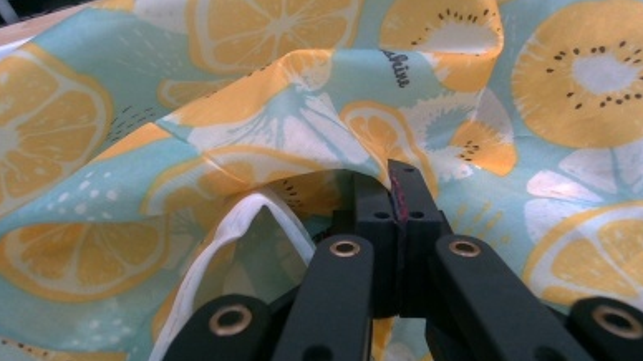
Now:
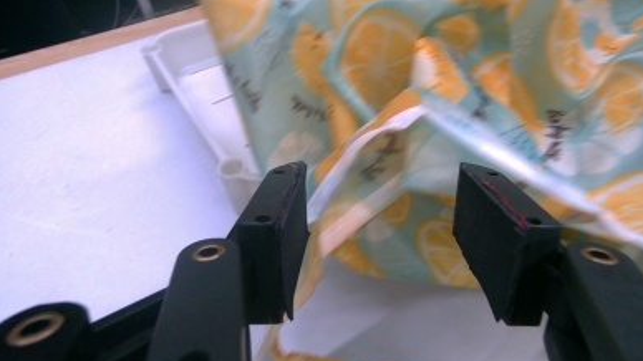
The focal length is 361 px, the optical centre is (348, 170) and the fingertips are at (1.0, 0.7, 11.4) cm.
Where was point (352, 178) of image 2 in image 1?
[135, 287]
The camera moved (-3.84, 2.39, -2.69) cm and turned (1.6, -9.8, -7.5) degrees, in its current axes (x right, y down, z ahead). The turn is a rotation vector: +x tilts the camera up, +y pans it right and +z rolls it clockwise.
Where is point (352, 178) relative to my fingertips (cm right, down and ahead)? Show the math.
Match in image 1: (135, 287)
Lens distortion: small
Corrected for the turn = (135, 287) rotated by (-1.6, 9.8, 7.5) degrees = (197, 265)
Parallax in x = 197 − 352 = -155 px
Pixels from centre = 197 − 348 = -151 px
Depth = (focal length × move right − pixels from centre × move ahead) ÷ parallax = (361 × (-3.84) − (-151) × (-2.69)) ÷ (-155) = (-1386.24 − 406.19) ÷ (-155) = -1792.43 ÷ (-155) = 11.6 cm
Right of the camera = (x − centre x) × depth ÷ focal length = (352 − 348) × 11.6 ÷ 361 = 0.1 cm
Down from the camera = (y − centre y) × depth ÷ focal length = (178 − 170) × 11.6 ÷ 361 = 0.3 cm
From the fingertips = (right, down, depth) − fingertips = (0.1, 0.3, 11.6) − (1.0, 0.7, 11.4) = (-0.9, -0.4, 0.2) cm
Would closing now pinch that exact spot? yes
